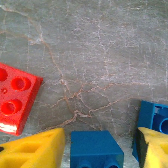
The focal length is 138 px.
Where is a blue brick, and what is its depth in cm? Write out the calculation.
Pixel: (96, 149)
Endpoints: (70, 149), (121, 149)
Size in pixels = 121 − 70 = 51 px
Physical size ≈ 3.2 cm
Depth = focal length × physical size / size in pixels = 138 × 3.2 / 51 = 8.7 cm
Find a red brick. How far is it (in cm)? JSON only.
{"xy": [9, 95], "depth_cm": 8.7}
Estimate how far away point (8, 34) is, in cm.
10.4
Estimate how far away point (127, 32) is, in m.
0.120
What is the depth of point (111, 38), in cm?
11.8
